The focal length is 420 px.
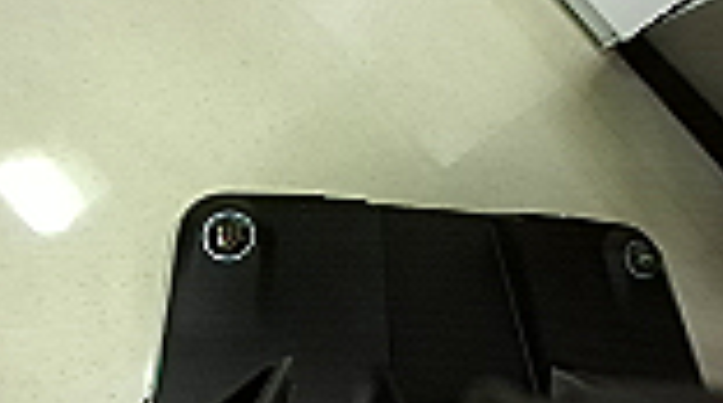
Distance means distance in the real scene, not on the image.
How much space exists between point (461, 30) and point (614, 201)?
1.789ft

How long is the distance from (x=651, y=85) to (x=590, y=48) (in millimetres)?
196

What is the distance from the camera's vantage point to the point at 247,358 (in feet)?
1.450

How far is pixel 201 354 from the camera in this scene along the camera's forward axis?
435 millimetres

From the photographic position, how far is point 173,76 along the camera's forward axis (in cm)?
76.5

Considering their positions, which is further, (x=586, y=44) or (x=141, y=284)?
(x=586, y=44)

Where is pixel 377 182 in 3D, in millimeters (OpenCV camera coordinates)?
(32, -37, 837)

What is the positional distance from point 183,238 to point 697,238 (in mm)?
1186

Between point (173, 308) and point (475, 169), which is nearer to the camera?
point (173, 308)

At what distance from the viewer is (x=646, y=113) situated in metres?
1.122

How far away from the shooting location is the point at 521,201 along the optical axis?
0.931m

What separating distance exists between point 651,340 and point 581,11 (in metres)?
0.892

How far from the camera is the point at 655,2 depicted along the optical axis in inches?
37.36

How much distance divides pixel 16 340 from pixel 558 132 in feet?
3.643

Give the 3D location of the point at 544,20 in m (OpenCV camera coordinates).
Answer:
(0.474, -0.469, 1.101)

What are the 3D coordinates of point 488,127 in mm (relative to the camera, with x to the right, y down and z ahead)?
(287, -168, 959)

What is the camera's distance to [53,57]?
2.348 feet

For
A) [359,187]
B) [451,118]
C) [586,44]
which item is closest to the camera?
[359,187]

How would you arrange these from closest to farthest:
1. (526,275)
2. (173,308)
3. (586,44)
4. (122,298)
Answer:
(173,308) → (526,275) → (122,298) → (586,44)

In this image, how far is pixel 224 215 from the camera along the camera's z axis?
1.524 feet

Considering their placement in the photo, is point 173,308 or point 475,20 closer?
point 173,308

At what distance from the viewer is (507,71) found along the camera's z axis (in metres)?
1.020

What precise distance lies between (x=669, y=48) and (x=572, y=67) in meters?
0.233
